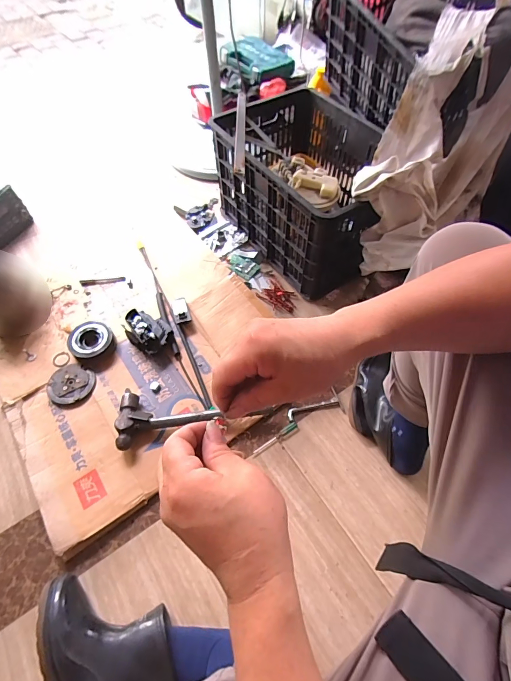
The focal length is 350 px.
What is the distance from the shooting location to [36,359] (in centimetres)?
87.0

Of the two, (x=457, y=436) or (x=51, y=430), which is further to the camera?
(x=51, y=430)

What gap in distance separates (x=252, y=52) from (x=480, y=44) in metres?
0.932

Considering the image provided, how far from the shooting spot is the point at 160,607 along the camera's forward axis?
0.584 metres

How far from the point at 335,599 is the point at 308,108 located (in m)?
1.225

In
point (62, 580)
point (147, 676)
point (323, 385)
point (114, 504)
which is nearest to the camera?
point (323, 385)

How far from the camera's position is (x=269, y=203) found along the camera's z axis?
880 millimetres

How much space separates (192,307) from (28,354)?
0.422 m

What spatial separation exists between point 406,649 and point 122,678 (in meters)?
0.470

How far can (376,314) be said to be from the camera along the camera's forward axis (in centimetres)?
28.8

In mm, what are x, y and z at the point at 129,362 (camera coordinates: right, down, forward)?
(-309, 55, 854)

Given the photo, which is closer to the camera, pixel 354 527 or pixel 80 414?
pixel 354 527

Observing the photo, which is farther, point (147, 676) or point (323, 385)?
point (147, 676)

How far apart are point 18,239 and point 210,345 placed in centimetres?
76.1

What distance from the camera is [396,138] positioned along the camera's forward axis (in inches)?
32.56

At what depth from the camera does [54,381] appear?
820 millimetres

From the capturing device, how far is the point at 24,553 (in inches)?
25.94

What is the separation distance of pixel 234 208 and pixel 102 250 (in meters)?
0.429

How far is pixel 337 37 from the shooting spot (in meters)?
1.047

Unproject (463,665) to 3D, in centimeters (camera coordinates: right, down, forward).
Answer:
(15.5, 24.2, 26.0)

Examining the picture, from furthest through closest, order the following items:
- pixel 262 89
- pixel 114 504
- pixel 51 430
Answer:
pixel 262 89 > pixel 51 430 > pixel 114 504

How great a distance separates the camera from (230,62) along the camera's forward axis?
131.6 cm

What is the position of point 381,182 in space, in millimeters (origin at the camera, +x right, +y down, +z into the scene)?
(249, -312, 686)
